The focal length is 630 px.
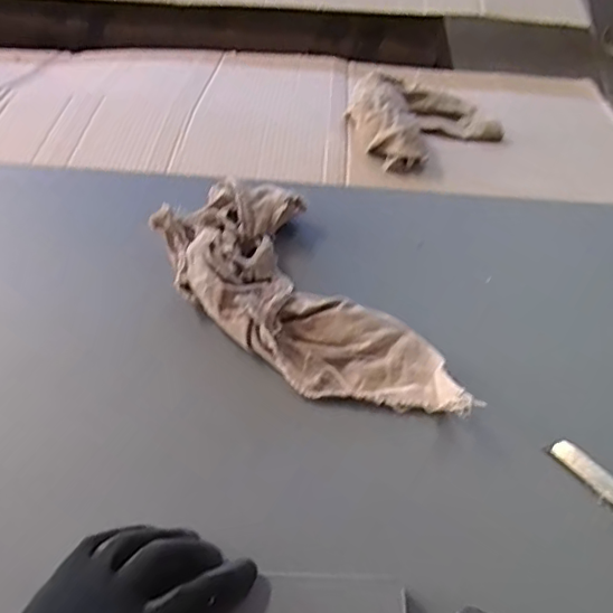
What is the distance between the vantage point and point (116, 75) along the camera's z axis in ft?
2.75

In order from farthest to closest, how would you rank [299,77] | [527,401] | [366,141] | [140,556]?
[299,77] > [527,401] > [366,141] > [140,556]

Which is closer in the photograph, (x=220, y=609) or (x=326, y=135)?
(x=220, y=609)

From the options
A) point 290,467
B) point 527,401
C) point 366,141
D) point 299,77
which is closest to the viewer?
point 290,467

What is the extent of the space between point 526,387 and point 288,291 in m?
0.39

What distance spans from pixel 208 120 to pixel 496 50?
1808mm

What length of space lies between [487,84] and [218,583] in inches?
30.64

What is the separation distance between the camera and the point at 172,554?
0.37m

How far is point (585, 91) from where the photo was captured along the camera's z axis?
2.911 feet

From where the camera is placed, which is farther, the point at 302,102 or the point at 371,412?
the point at 302,102

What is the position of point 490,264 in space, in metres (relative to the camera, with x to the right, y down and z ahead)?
(0.219, -0.050, 0.750)

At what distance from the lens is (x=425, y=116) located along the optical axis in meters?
0.78

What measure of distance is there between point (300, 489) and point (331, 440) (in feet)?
0.14

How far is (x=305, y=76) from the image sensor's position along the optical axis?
2.835ft

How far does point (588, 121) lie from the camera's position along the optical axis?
0.80 metres

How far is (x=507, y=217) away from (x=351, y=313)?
31.3 cm

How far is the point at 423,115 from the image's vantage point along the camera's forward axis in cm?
78.2

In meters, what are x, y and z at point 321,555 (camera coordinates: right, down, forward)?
(0.011, 0.173, 0.439)

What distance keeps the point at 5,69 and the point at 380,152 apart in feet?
1.68

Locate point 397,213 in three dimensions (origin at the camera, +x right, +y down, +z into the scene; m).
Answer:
(0.104, -0.106, 0.718)

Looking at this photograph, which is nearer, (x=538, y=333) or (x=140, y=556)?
(x=140, y=556)

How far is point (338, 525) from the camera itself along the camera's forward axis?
17.52 inches

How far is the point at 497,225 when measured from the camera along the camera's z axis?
73.5 centimetres
